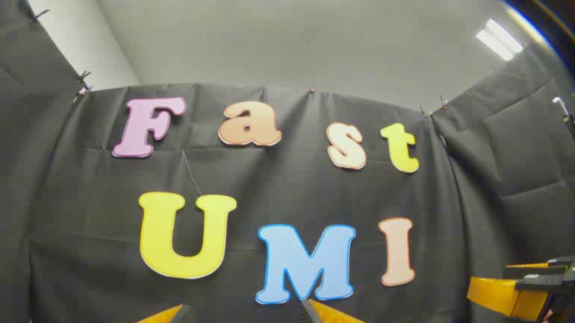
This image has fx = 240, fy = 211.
Can you tell how far pixel (371, 245) is from the camera? No need to be exact.
=> 0.81 m.
I'd like to know the distance between pixel (244, 309) and pixel (371, 245). No need to be exact.
=> 0.53 m.
How far do you reckon pixel (346, 283) is from pixel (378, 316)? No need to be exact.
=> 0.23 m.
How far from the camera would you say pixel (378, 316) is? No need to be exact.
=> 0.67 m.
